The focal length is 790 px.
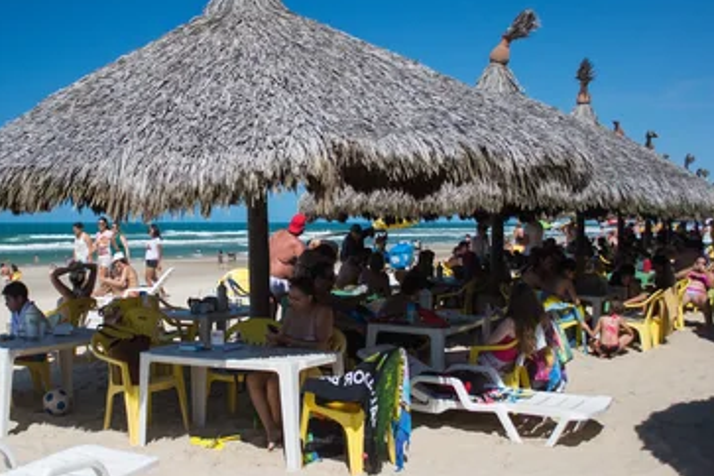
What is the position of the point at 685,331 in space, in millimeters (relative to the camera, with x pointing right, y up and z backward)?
(3710, -1068, -9456)

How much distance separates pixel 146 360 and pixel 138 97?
1.67m

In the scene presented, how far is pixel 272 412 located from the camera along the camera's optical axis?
15.6ft

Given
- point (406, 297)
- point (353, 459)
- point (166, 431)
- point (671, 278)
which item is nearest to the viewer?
point (353, 459)

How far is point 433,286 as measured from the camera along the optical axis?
9769mm

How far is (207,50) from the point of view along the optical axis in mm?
5139

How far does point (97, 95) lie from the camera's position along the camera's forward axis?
5.24m

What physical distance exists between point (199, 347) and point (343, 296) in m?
3.48

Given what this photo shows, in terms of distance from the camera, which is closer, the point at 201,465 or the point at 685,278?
the point at 201,465

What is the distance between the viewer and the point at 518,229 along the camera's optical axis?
26293 mm

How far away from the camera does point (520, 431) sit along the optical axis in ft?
17.2

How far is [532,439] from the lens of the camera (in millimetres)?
5014

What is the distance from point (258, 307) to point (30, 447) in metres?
1.84

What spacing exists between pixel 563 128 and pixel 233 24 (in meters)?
2.88

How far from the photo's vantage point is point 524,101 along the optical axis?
341 inches

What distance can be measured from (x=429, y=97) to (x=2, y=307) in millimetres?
10880

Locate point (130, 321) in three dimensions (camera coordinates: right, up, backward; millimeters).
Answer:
(-1586, -586, -5408)

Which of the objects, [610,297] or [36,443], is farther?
[610,297]

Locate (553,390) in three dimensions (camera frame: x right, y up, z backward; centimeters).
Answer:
(134, -105, -559)

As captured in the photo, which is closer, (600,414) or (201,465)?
(201,465)

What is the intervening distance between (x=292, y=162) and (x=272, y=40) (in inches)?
52.5

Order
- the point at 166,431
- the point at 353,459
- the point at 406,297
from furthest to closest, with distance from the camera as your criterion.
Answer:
the point at 406,297, the point at 166,431, the point at 353,459

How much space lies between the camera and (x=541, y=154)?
531 centimetres
